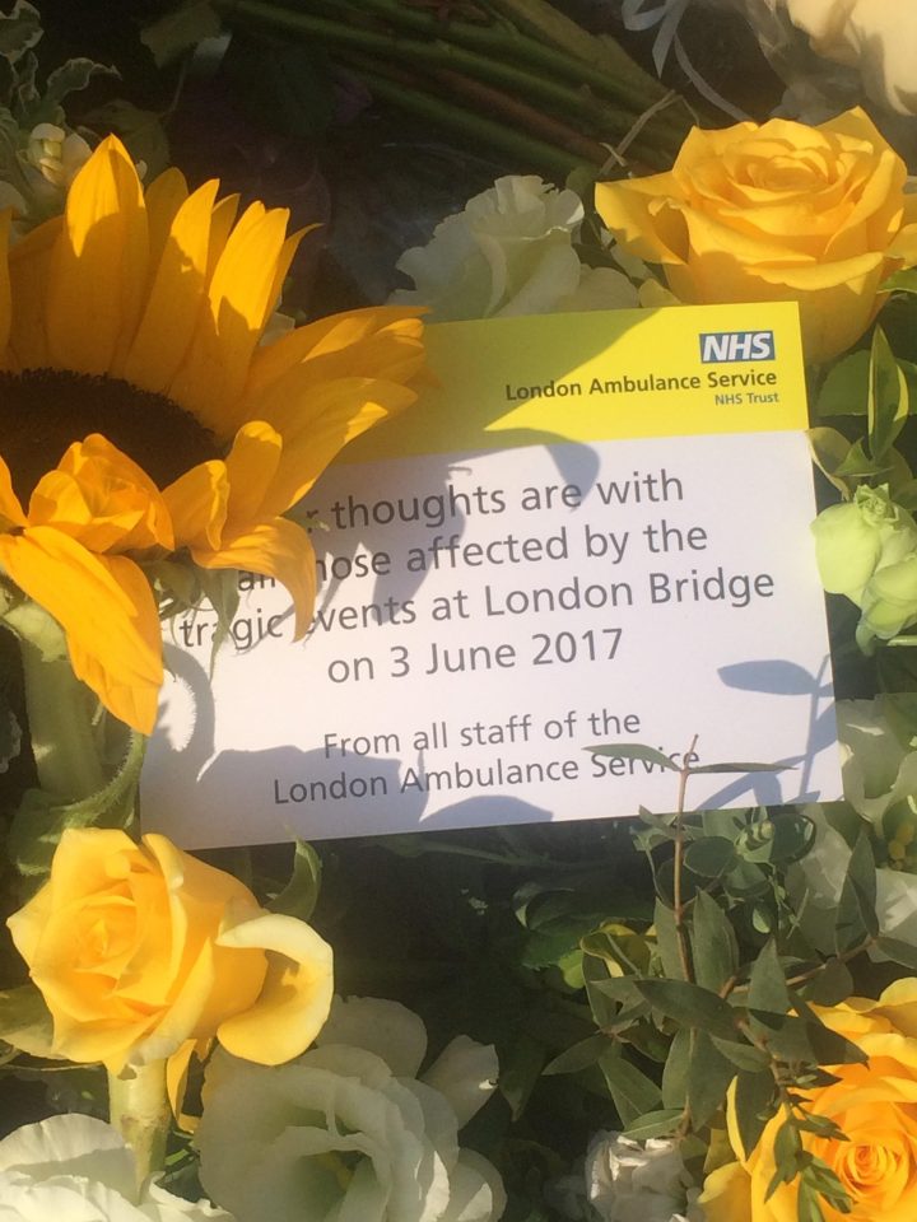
Of the spot at pixel (587, 96) and the floral tribute card located at (530, 598), the one sitting further away is the spot at pixel (587, 96).
The distance from the camera to the white flower located at (510, 259) is 378 mm.
The depth of the yellow petal located at (98, 266) is 354 mm.
The spot at pixel (707, 773) lies at roughly 364 mm from the camera.
The direct distance between the white flower located at (510, 259) and the yellow petal located at (98, 266) works out to 89 mm.
The distance of the spot at pixel (587, 96) from the floral tribute card located at (530, 598) is about 146 mm.
